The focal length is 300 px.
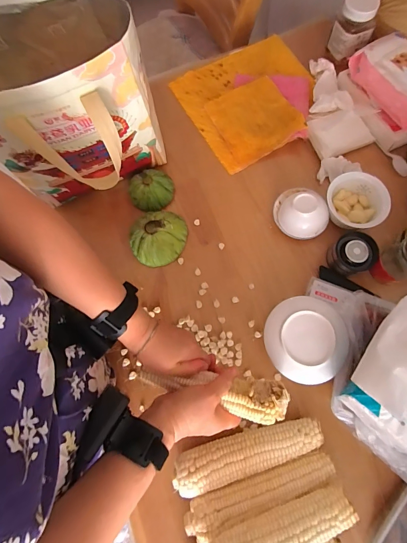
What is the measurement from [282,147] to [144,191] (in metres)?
0.287

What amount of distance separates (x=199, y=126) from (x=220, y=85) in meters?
0.115

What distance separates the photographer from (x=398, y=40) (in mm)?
501

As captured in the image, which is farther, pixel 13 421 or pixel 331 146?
pixel 331 146

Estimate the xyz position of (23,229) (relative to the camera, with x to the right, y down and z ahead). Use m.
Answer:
(-0.169, -0.042, 0.287)

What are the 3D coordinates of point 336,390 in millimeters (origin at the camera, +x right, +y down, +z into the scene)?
(192, 168, 440)

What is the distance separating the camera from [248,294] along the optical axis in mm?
530

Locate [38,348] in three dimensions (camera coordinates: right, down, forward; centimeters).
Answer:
(-14.5, 6.6, 28.1)

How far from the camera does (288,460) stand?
447 mm

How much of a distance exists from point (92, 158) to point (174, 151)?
0.550ft

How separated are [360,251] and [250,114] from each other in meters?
0.347

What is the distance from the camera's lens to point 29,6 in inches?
15.54

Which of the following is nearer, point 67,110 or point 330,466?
point 67,110

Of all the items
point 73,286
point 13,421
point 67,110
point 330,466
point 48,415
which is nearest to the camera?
point 13,421

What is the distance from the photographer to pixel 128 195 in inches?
23.35

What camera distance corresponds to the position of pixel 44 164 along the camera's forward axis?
18.56 inches

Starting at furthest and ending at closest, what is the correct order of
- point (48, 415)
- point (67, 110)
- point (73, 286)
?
point (67, 110) → point (73, 286) → point (48, 415)

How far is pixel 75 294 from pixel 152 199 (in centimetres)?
27.0

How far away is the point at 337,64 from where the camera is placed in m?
0.596

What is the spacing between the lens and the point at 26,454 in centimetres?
24.3

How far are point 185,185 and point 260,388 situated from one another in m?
0.383

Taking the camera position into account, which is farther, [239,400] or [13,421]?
[239,400]

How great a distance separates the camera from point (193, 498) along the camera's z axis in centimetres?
44.4
